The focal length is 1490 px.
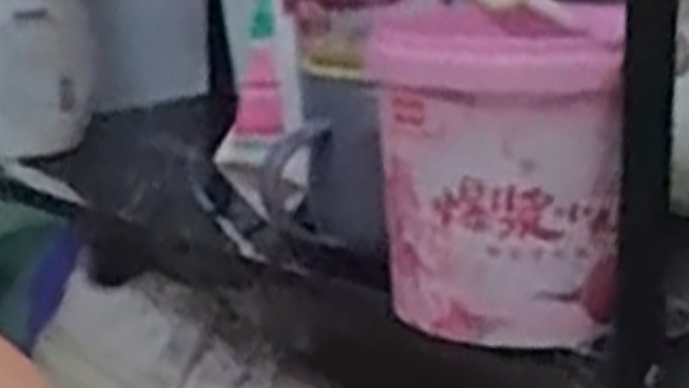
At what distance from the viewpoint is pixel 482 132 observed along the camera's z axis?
62.3cm

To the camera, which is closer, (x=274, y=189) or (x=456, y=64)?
(x=456, y=64)

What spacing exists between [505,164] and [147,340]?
0.371 metres

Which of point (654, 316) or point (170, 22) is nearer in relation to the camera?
point (654, 316)

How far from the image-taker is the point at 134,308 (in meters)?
0.933

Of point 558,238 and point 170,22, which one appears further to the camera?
point 170,22

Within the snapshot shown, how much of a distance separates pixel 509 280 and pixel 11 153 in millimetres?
424

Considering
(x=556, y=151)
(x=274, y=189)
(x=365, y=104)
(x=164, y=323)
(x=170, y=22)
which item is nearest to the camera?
(x=556, y=151)

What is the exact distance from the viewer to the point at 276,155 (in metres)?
0.751

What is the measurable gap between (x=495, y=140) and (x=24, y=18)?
42.2cm

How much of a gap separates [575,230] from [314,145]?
17.7 centimetres

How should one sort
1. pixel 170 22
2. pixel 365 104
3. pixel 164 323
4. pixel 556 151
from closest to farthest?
1. pixel 556 151
2. pixel 365 104
3. pixel 164 323
4. pixel 170 22

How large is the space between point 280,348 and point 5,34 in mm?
269

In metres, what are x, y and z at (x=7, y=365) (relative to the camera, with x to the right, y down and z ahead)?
(-0.075, 0.039, 0.331)

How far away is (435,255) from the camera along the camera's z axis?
620 millimetres

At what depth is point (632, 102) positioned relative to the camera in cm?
63.9

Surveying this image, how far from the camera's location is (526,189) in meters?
0.612

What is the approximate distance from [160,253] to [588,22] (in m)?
0.385

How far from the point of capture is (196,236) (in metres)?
0.883

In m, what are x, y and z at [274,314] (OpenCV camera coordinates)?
(-0.041, 0.071, 0.873)

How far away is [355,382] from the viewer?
88.9 cm

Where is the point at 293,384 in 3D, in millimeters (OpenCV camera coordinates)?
(-31, 115, 902)

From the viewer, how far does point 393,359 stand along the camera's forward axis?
84.9 centimetres
